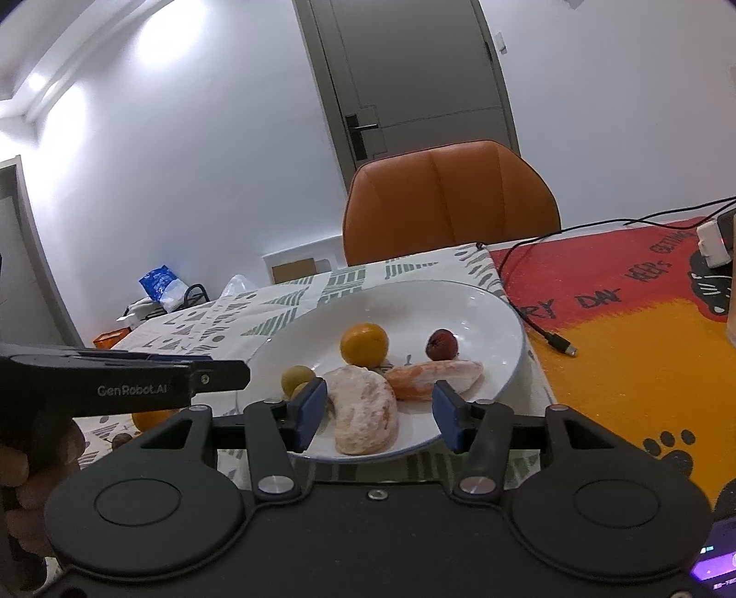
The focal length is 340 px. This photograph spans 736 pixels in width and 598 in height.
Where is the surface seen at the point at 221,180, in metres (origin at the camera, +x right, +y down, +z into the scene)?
(-0.850, -0.669, 1.649)

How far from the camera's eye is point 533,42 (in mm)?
899

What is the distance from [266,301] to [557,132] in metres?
1.190

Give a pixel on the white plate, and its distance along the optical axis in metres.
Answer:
[487,313], 0.254 metres

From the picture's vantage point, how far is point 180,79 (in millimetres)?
1390

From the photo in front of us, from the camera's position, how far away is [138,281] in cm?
192.5

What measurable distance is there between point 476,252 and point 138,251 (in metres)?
2.230

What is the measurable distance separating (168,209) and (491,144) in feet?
6.001

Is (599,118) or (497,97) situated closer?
(599,118)

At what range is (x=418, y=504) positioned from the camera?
5.2 cm

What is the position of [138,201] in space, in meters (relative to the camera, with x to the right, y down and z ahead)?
(-1.501, -0.641, 1.701)

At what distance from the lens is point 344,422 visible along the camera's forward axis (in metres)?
0.203

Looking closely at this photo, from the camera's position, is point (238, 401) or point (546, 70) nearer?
point (238, 401)

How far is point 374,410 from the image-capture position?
20.0 centimetres

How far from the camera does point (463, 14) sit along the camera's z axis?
1.212 metres

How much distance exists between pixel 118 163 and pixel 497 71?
227.2 cm

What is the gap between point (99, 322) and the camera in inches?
82.32

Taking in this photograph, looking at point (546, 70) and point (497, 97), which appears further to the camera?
point (497, 97)
